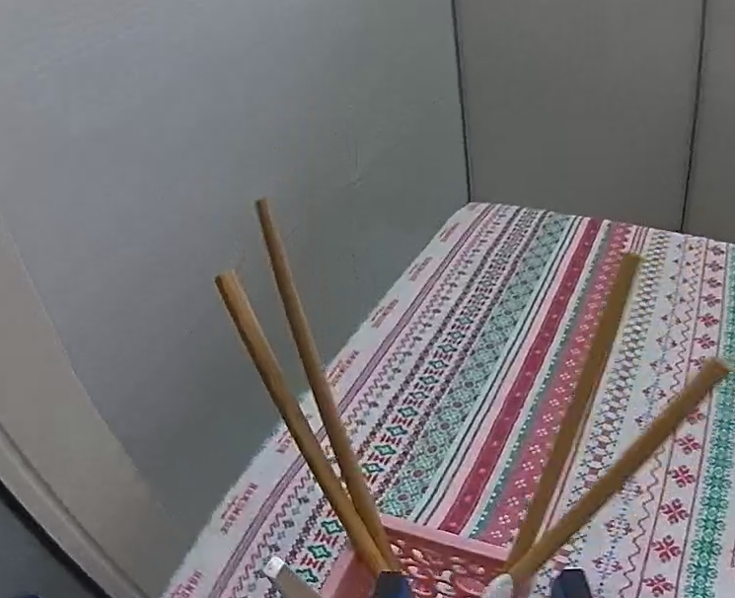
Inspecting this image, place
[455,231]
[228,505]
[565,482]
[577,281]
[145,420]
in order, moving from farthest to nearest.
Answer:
1. [455,231]
2. [145,420]
3. [577,281]
4. [228,505]
5. [565,482]

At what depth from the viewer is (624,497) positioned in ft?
1.099

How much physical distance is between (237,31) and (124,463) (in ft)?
1.396

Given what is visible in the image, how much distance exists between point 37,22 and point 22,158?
0.351 ft

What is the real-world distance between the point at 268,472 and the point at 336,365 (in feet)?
0.368

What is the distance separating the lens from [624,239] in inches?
21.97

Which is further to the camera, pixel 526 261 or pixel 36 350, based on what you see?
pixel 526 261

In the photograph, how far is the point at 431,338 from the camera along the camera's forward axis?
0.487m

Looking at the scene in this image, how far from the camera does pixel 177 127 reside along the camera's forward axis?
0.540 metres

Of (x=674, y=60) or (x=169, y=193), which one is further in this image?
(x=674, y=60)

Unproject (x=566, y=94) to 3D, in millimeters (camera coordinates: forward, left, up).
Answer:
(935, -309, 352)

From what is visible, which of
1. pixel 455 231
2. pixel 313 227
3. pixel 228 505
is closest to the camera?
pixel 228 505

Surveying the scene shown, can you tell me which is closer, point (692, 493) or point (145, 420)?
point (692, 493)

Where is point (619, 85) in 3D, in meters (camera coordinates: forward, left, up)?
(0.876, -0.377, 0.360)

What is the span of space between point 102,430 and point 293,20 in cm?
48.8

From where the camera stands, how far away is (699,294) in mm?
475

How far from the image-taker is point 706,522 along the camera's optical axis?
0.305 m

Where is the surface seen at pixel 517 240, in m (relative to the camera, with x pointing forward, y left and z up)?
(0.582, -0.144, 0.060)

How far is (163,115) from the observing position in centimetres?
52.2

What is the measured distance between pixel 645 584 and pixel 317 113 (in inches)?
24.38

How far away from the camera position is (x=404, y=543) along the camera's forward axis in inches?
9.27

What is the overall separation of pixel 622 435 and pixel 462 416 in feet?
0.364

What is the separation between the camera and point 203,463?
63.7 cm
